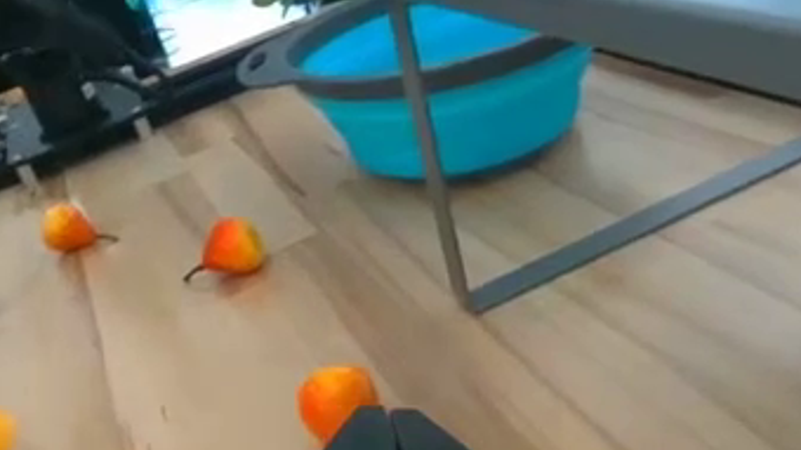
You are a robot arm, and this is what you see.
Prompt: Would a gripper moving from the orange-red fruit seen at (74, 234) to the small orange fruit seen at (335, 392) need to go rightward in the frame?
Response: yes

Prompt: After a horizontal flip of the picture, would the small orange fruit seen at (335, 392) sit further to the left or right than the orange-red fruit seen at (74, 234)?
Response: left

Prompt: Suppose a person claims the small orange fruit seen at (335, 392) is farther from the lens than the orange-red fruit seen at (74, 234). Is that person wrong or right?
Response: wrong

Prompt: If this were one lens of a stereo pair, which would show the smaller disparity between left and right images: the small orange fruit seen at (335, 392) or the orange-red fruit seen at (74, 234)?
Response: the orange-red fruit

